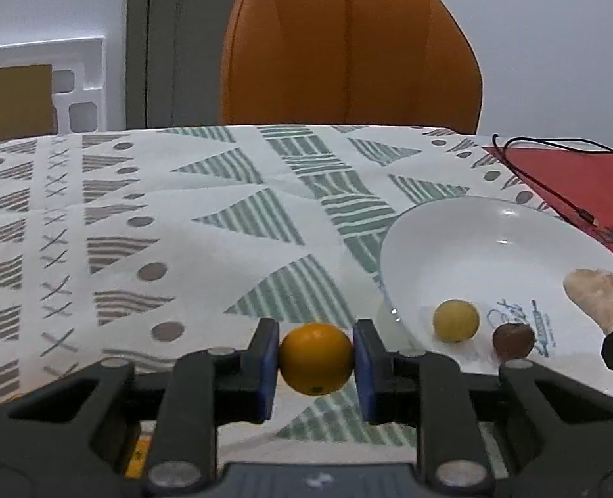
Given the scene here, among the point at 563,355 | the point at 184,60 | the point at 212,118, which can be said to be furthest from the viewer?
the point at 212,118

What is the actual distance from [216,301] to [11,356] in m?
0.125

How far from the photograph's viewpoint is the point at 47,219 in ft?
1.050

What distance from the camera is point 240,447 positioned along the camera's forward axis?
215 millimetres

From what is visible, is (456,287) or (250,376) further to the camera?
(456,287)

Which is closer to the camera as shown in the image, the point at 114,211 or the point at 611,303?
the point at 611,303

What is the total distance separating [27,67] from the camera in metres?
1.326

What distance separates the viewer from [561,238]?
0.343 meters

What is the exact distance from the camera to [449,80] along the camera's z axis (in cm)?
79.4

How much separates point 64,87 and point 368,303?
60.04 inches

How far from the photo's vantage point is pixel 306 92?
2.396ft

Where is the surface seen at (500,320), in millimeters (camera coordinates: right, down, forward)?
(128, 49, 303)

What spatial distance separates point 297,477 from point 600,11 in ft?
3.586

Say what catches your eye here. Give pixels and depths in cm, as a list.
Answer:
- orange chair [347, 53]: 76.8 cm
- white plate [430, 237]: 33.0 cm
- round yellow fruit [456, 320]: 27.0 cm
- patterned tablecloth [62, 237]: 30.5 cm
- small orange fruit [316, 359]: 13.2 cm
- brown fruit [513, 340]: 26.2 cm

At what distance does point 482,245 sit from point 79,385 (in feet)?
1.032

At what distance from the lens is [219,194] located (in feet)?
1.241

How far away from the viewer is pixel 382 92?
0.809 m

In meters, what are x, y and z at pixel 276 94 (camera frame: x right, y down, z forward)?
(-0.043, -0.222, 0.679)
